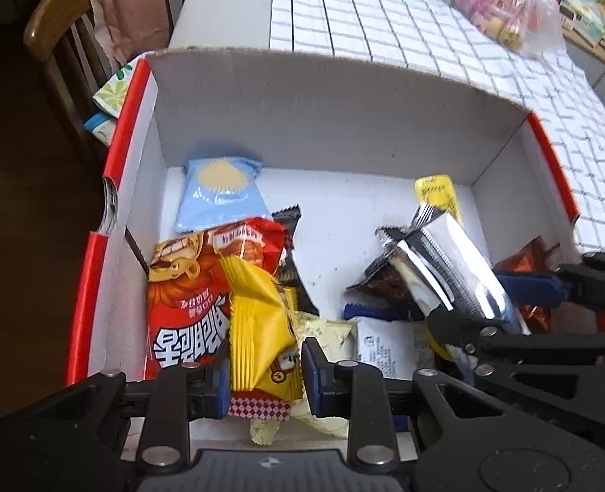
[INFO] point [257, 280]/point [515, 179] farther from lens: point [515, 179]
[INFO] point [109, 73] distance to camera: 56.8 centimeters
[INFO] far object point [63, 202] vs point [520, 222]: point [63, 202]
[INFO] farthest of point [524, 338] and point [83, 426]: point [524, 338]
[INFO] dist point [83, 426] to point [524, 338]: 14.5 centimeters
